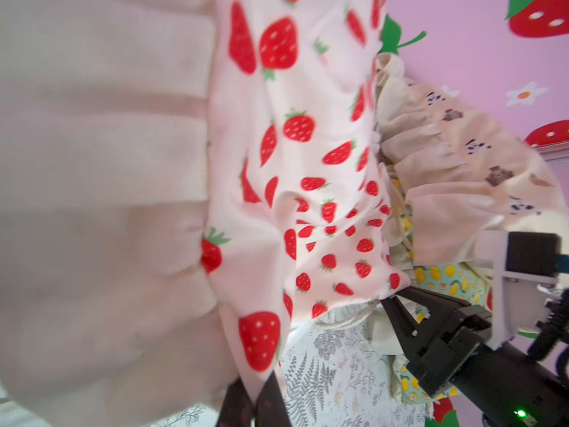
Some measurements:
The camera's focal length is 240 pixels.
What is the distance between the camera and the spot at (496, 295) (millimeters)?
185 mm
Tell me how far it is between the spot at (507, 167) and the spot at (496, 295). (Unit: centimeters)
26.3 cm
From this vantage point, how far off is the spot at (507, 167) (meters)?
0.366 m
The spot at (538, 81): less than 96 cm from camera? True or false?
true
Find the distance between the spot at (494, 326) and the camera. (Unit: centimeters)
18.8 cm
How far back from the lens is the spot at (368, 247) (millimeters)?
254 mm
